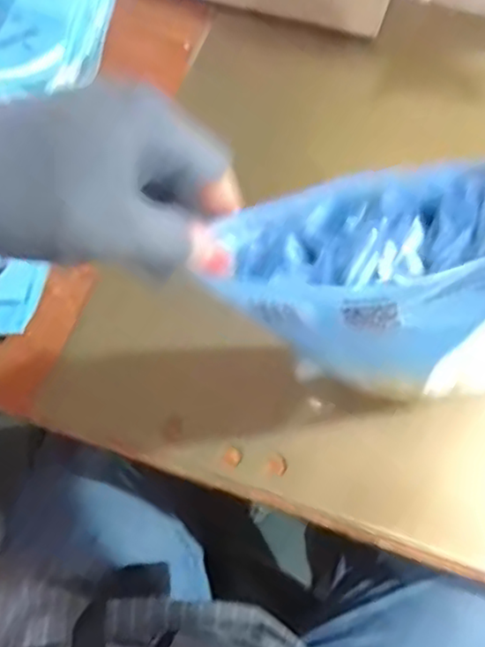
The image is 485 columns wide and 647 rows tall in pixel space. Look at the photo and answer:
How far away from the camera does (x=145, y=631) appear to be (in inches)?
18.28

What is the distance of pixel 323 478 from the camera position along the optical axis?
1.616ft

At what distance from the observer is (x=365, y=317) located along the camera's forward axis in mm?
286

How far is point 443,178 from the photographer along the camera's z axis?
0.28m

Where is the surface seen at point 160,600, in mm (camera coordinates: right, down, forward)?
(-59, 198, 478)

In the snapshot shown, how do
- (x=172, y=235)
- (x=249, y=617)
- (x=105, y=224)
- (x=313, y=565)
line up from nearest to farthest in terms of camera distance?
(x=105, y=224) < (x=172, y=235) < (x=249, y=617) < (x=313, y=565)

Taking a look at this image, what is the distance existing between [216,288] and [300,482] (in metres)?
0.24

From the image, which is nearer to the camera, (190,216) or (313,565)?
(190,216)

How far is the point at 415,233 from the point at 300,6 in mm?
439

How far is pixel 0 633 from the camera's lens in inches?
18.44

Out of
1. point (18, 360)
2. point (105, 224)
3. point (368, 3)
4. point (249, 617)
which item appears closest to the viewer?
point (105, 224)

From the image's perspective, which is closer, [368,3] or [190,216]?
[190,216]

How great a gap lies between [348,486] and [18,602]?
0.25m

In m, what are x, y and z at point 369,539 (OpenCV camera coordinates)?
(0.090, 0.153, 0.477)

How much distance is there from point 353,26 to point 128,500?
46.4 cm

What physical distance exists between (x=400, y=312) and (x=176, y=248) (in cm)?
9.8

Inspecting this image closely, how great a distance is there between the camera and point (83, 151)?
0.23 m

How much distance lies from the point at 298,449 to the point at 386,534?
8.6 cm

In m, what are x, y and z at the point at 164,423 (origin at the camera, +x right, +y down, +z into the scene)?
(-0.058, 0.075, 0.501)

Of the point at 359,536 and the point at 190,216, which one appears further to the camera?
the point at 359,536

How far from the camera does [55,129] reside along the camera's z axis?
0.24 metres

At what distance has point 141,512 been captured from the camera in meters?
0.55

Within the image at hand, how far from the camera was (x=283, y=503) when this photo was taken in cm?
48.6
